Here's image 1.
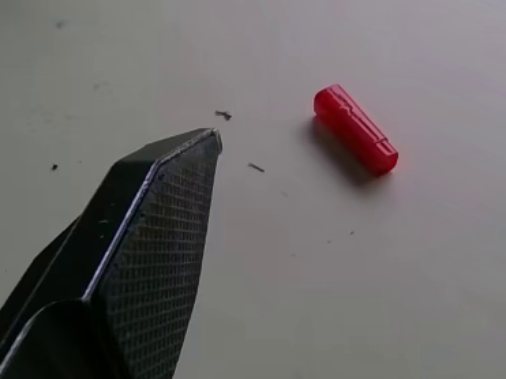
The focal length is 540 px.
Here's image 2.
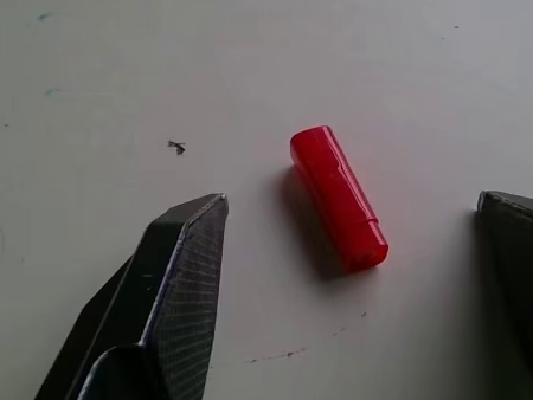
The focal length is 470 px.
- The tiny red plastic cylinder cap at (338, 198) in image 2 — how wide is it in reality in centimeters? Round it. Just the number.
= 1
